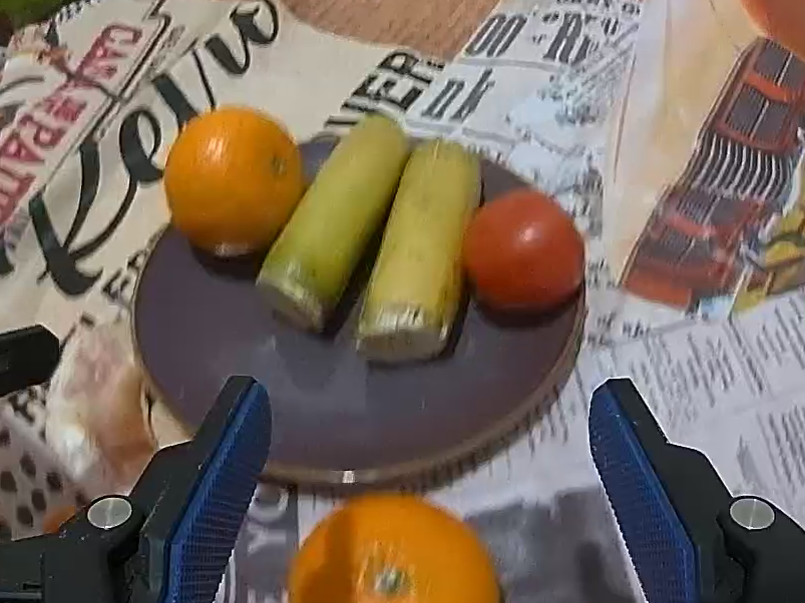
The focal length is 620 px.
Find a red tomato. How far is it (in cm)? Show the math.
Location: (524, 247)
Edge pixels: (496, 200), (551, 310)
Apparent size = sqrt((551 - 496)^2 + (310 - 200)^2) = 123 px
Real size ≈ 4.8 cm
Depth = focal length * real size / apparent size = 620 * 4.8 / 123 = 24.2 cm
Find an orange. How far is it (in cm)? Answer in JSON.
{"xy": [391, 586], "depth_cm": 14.8}
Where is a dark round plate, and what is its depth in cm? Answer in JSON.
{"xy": [352, 419], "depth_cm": 22.5}
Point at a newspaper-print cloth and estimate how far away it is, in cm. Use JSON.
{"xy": [786, 287], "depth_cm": 25.3}
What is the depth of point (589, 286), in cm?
26.6
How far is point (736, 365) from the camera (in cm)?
23.0
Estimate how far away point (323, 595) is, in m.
0.149
